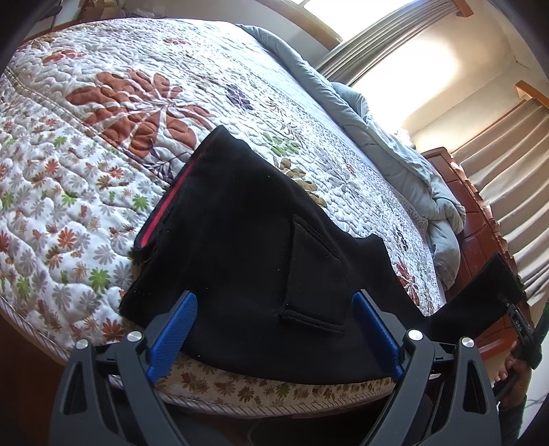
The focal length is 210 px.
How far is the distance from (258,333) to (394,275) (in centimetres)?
31.4

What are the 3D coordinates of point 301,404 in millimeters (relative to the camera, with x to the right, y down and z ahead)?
(25, 159, 146)

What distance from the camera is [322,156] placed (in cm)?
43.6

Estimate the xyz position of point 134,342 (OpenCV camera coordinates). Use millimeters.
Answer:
(-54, 42, 60)

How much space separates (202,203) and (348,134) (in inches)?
41.42

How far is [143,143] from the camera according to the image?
156mm

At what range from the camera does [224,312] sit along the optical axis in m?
0.12

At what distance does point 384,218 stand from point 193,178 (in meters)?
0.55

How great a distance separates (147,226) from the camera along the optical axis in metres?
0.13

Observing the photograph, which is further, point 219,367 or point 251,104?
point 251,104

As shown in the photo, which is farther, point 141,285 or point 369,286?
point 369,286

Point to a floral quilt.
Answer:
[102, 137]

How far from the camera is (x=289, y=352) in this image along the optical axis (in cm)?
13.8

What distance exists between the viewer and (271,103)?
44.6 centimetres

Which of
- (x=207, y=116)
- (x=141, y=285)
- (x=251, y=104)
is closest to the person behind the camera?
(x=141, y=285)

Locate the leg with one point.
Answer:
(479, 294)

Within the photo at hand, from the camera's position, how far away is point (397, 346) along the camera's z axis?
64mm

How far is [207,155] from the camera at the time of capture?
0.14 m

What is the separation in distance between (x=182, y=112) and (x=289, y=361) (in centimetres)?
27.4
